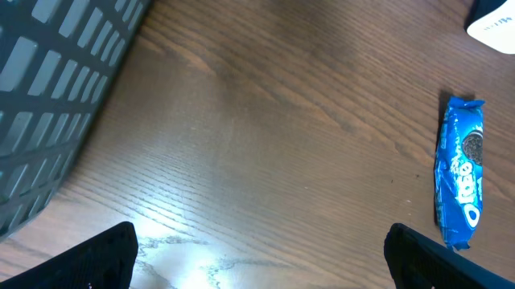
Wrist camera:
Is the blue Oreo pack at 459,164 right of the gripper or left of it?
right
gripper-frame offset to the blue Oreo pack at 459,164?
right 25.5 cm, down 9.5 cm and forward 21.5 cm
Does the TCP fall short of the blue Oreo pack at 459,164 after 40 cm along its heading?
no
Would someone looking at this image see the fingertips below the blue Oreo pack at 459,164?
yes
